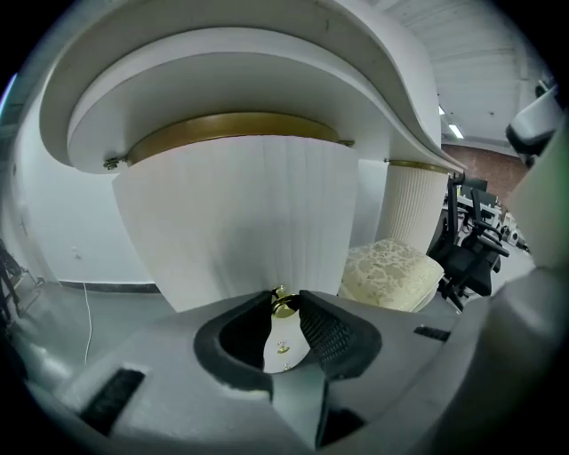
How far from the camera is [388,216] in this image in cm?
51.7

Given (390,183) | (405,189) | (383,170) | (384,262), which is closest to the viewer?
(384,262)

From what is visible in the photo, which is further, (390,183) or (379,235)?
(379,235)

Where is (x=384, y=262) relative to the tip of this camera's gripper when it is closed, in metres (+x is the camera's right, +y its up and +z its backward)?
(0.297, -0.057, -0.231)

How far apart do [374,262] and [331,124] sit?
38.4cm

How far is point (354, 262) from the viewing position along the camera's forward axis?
0.36m

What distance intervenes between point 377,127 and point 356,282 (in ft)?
1.07

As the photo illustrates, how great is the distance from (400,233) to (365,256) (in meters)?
0.27

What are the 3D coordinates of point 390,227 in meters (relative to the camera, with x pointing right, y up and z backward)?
(0.483, -0.004, -0.509)

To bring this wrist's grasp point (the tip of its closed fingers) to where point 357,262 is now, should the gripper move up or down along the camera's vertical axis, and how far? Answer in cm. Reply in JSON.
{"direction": "down", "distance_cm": 5.6}

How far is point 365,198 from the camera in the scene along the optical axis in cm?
73.4

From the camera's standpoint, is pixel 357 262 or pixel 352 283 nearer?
pixel 352 283

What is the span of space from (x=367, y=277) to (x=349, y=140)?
1.053 feet

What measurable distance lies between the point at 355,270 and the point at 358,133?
32.6 cm

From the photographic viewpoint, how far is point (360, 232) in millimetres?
879

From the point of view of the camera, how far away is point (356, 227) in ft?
2.81

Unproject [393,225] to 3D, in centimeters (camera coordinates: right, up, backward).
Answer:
(48.5, 0.4, -49.5)

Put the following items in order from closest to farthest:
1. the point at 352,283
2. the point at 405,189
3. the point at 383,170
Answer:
the point at 352,283 → the point at 405,189 → the point at 383,170

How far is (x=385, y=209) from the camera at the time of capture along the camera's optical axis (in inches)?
20.95

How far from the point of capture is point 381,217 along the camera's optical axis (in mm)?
564

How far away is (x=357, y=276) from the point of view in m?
0.31

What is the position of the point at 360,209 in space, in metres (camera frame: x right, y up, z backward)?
(0.490, 0.107, -0.779)

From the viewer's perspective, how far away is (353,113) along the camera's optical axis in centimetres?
9.0

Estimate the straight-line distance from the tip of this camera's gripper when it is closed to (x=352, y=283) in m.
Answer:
0.27
